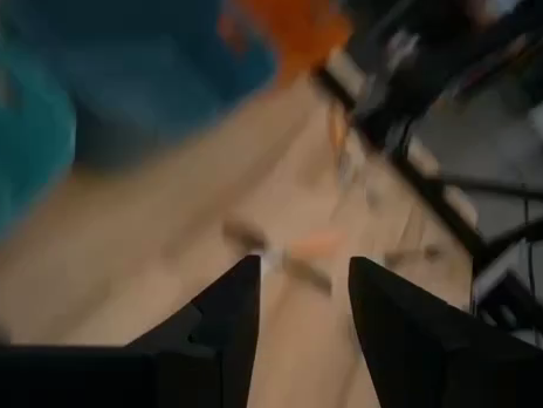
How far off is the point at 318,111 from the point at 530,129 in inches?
222.45

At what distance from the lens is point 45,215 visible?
33.2 cm

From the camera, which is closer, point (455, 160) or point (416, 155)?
point (416, 155)

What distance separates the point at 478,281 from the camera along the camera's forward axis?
0.782 m

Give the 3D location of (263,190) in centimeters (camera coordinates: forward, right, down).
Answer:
(51.6, -1.0, -1.8)

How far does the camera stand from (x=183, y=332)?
63 millimetres

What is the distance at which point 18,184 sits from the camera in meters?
0.317

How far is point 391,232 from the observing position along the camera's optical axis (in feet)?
2.173

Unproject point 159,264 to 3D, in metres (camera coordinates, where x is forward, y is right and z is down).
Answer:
(0.376, -0.111, 0.060)

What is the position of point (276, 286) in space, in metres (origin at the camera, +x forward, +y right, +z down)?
(0.452, 0.006, 0.099)

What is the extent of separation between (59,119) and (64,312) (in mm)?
155

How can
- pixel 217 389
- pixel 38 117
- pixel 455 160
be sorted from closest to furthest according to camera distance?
1. pixel 217 389
2. pixel 38 117
3. pixel 455 160

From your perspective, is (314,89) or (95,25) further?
(314,89)

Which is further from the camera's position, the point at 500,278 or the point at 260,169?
the point at 500,278

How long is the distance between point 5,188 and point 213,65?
308 mm

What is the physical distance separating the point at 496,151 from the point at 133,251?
4516mm

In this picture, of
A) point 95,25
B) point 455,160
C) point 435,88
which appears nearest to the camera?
point 95,25

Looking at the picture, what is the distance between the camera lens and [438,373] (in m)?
0.059

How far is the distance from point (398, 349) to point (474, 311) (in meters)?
0.799

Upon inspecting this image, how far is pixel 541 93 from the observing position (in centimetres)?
456.9

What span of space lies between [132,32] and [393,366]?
0.522 meters

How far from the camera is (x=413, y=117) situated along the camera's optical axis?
0.730 metres

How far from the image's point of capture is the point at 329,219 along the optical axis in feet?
1.880
